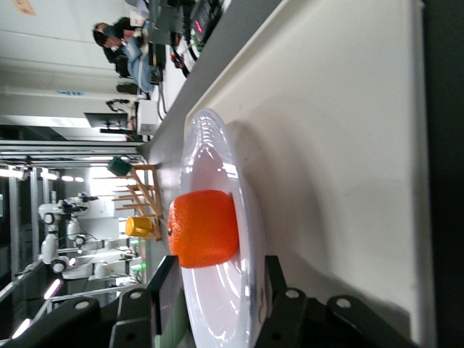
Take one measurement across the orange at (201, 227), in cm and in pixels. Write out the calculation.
Physical size ≈ 6.4 cm
Opposite edges: (198, 190), (206, 267)
Size in the image = √((206 - 198)² + (267 - 190)²) = 77 px
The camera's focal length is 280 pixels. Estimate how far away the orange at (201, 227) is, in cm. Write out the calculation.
Depth = focal length · physical size / size in the image = 280 · 6.4 / 77 = 23.3 cm
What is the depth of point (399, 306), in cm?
10.2
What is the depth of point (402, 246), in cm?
10.1
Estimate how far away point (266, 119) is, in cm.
19.9
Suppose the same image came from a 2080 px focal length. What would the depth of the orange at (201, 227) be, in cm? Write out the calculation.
Depth = focal length · physical size / size in the image = 2080 · 6.4 / 77 = 172.9 cm
